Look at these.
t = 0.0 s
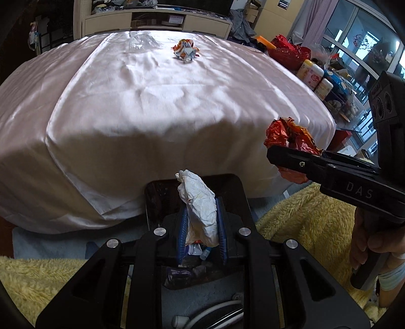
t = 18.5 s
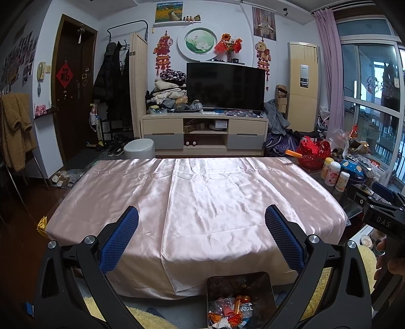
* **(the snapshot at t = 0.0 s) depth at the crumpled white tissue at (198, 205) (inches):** 4
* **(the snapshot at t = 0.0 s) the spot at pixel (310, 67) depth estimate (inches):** 16
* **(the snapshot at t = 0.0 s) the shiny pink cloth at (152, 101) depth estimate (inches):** 6
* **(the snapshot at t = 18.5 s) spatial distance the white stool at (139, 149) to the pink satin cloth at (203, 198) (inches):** 42
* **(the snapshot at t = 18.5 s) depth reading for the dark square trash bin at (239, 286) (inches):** 18
